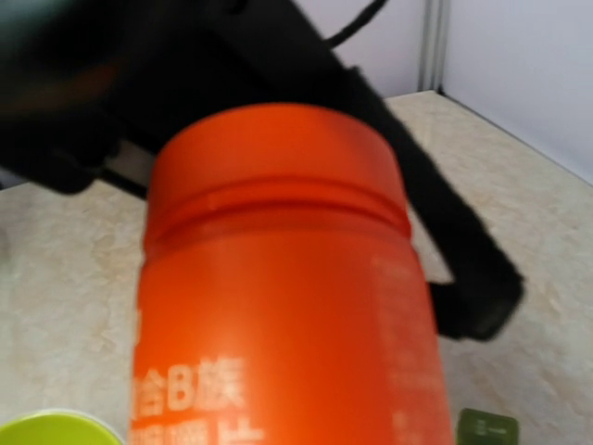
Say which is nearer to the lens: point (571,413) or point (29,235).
Point (571,413) is closer.
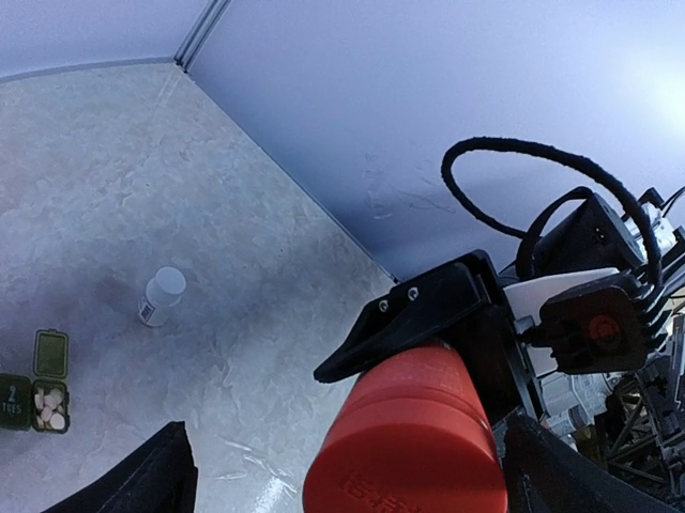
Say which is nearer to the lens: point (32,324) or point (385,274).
Point (32,324) is closer.
